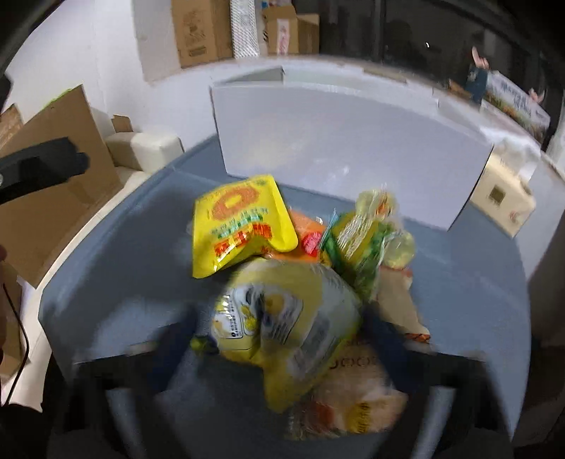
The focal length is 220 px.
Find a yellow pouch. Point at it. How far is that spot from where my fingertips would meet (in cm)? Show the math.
Where the fingertips would meet: at (280, 304), depth ≈ 12.9 cm
Yellow pouch: at (240, 226), depth ≈ 15.8 cm
Forward = object depth - fingertip depth = 15.8 - 12.9 = 2.9 cm
Right of the fingertips ≈ -2.9 cm
Down from the fingertips ≈ -4.9 cm
Total distance = sqrt(forward^2 + right^2 + down^2) = sqrt(2.9^2 + (-2.9)^2 + (-4.9)^2) = 6.4 cm
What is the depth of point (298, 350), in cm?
8.2
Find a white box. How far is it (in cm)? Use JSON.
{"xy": [346, 148], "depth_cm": 18.1}
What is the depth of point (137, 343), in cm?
13.7
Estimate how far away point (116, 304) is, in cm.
15.7
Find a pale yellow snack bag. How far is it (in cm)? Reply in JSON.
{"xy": [286, 332], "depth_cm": 8.4}
